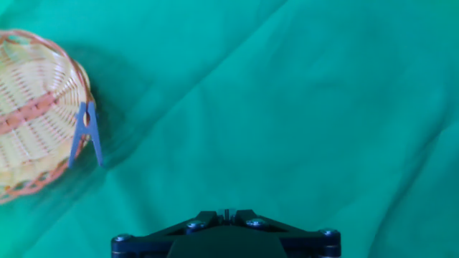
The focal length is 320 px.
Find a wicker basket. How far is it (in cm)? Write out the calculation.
Position in the image: (44, 78)
Opposite edges: (46, 39), (46, 184)
Span in the image = 184 − 39 = 145 px
True span ≈ 13.5 cm
Depth = focal length × true span / span in the image = 320 × 13.5 / 145 = 29.8 cm
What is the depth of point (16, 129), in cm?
32.2
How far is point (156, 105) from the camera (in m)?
0.318
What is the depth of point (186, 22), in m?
0.300
